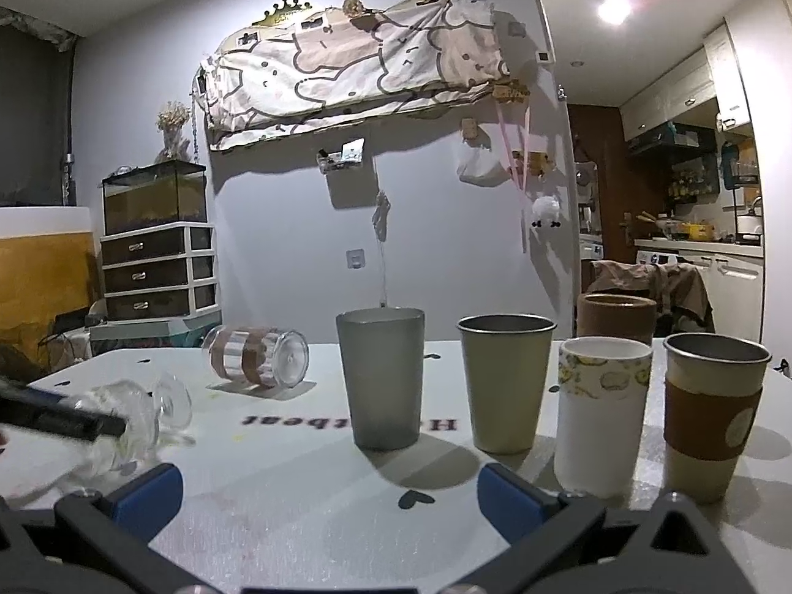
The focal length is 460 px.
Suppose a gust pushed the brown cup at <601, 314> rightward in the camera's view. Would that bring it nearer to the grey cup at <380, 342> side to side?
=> no
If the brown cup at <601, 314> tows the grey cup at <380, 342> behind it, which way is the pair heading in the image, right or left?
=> right
